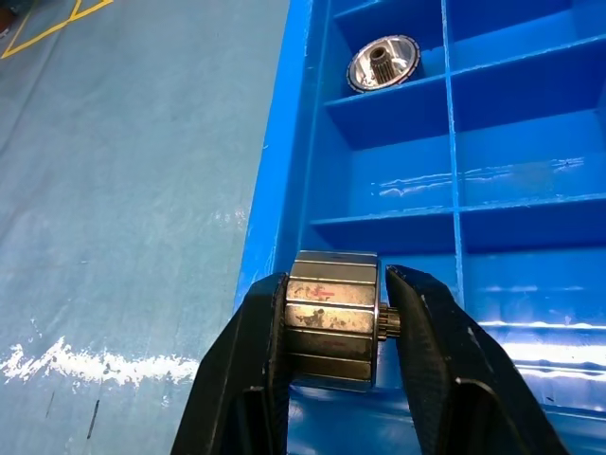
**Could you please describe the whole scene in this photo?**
A black two-fingered gripper is holding a cylindrical metal part with a segmented outer surface and a toothed shaft. Below it is a shiny blue tray divided into compartments, one of which holds another round metal part. To the left is a scuffed blue-grey surface with yellow lines in the corner.

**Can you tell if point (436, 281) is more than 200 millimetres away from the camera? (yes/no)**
no

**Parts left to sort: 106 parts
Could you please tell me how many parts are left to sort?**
106 parts

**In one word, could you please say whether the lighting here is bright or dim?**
Bright

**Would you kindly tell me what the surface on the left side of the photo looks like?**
Scuffed, blue-grey and smooth

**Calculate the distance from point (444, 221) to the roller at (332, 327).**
roughly 55 millimetres

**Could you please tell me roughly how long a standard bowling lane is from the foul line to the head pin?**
A standard bowling lane is about 60 feet (18.3 metres) from the foul line to the head pin.

